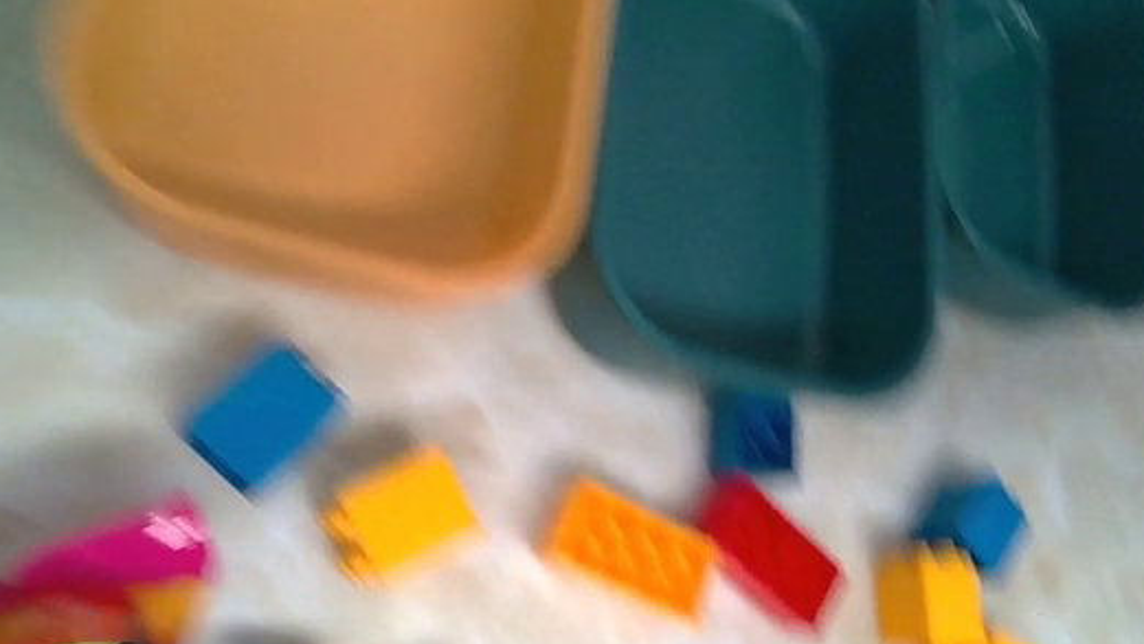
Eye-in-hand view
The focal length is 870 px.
Prompt: Always grabbing the leftmost remaining item in view, which of the blue brick seen at column 275, row 407 or the red lego seen at column 771, row 557 gets picked second?
Response: the red lego

Prompt: If the red lego seen at column 771, row 557 were nudged slightly to the right from the camera's view, would the red lego seen at column 771, row 557 and the blue brick seen at column 275, row 407 end up closer together or further apart?
Response: further apart

Prompt: If each object's y is its pixel distance from the top edge of the image, which is farther from zero, the red lego seen at column 771, row 557 or the blue brick seen at column 275, row 407?
Response: the red lego

Prompt: Suppose the photo is turned upside down. Does the red lego seen at column 771, row 557 end up nearer the top than the blue brick seen at column 275, row 407?
Response: yes

